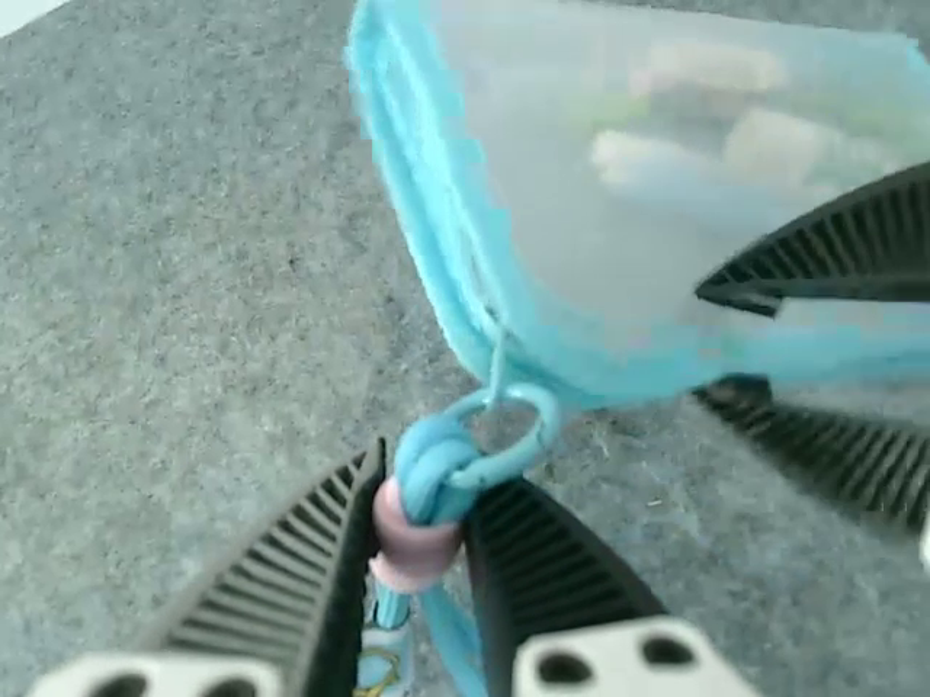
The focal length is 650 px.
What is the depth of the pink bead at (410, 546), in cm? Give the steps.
True size: about 1.6 cm
Opposite edges: (373, 519), (444, 571)
Size in the image = sqrt((444 - 373)^2 + (571 - 519)^2) = 88 px
Depth = focal length * true size / size in the image = 650 * 1.6 / 88 = 11.8 cm
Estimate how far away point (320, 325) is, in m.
0.260
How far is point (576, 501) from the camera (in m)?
0.223
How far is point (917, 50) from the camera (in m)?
0.235
